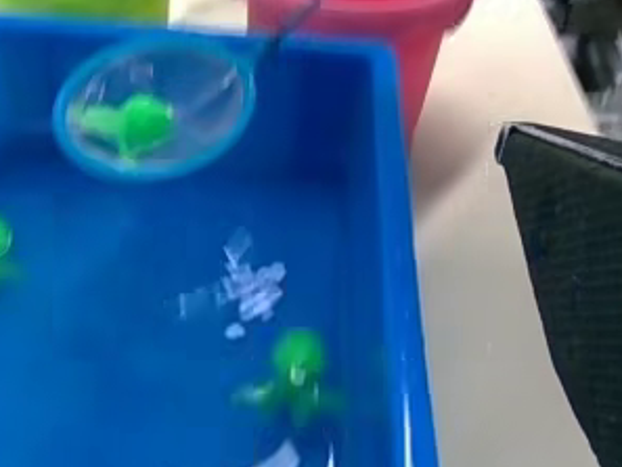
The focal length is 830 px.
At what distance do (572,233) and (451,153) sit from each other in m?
0.322

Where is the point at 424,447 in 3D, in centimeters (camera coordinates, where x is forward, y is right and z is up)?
(19.8, 2.5, -4.9)

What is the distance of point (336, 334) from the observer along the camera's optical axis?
0.293 meters

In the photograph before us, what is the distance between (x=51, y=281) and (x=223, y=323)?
2.70 inches

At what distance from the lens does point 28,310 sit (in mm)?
290

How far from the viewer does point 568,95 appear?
0.465m

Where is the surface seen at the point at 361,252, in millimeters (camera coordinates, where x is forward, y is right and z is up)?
(276, 16, -6)

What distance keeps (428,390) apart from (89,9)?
9.06 inches

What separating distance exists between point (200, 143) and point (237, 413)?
0.091 m

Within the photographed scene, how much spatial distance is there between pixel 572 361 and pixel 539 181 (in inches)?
0.77

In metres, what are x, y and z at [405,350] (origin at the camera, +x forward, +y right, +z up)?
(0.214, 0.023, -0.029)

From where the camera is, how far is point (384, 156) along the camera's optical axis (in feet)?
0.885

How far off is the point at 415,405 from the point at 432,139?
0.232m

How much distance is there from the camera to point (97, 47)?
32.6cm

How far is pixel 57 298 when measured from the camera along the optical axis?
0.296m

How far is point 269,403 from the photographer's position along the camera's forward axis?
268 millimetres

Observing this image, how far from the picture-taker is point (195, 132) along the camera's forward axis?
0.285 metres

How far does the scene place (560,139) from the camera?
9.2 centimetres
